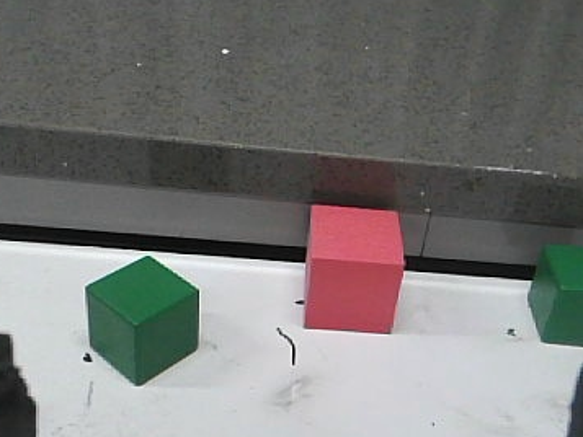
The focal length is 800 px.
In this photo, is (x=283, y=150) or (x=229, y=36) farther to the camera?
(x=229, y=36)

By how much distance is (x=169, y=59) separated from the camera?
0.633m

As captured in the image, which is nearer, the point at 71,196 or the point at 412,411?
the point at 412,411

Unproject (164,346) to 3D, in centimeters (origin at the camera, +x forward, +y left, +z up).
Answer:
(47.8, 7.5, -7.6)

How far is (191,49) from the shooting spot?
651 millimetres

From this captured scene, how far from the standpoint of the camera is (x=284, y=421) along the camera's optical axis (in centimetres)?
46.4

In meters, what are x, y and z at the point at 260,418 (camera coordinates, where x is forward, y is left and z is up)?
(0.465, 0.018, -0.116)

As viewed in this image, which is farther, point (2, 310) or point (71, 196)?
point (71, 196)

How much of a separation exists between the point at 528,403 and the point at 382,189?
0.551 feet

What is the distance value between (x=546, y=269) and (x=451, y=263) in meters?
0.075

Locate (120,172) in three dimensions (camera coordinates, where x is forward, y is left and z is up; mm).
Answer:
(551, 117, 32)

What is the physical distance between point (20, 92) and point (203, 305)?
19.7 cm

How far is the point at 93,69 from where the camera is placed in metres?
0.605

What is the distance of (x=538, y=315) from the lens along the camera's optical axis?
54.5cm

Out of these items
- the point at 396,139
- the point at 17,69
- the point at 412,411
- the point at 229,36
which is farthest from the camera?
the point at 229,36

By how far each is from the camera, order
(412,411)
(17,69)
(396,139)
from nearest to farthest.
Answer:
1. (412,411)
2. (396,139)
3. (17,69)

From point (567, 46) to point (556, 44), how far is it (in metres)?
0.010

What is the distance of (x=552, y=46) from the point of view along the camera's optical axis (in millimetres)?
729

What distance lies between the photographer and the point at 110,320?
1.535 ft

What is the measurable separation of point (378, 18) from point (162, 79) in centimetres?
24.3

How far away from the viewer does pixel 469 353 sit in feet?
1.714

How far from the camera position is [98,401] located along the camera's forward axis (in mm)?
467

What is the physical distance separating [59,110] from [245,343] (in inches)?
7.98
